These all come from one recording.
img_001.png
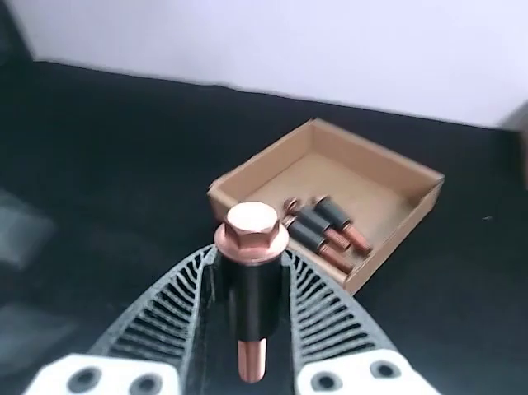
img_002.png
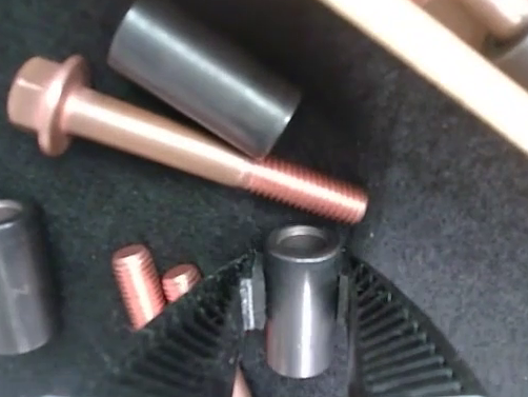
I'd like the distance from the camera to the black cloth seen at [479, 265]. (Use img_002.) 12.6 centimetres
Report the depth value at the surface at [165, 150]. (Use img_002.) 11.1 centimetres
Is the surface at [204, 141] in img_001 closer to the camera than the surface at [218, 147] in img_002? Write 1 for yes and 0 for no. 0
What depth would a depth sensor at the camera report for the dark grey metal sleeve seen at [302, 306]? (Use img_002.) 11.2 centimetres
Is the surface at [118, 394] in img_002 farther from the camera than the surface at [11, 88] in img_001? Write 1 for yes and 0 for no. 0
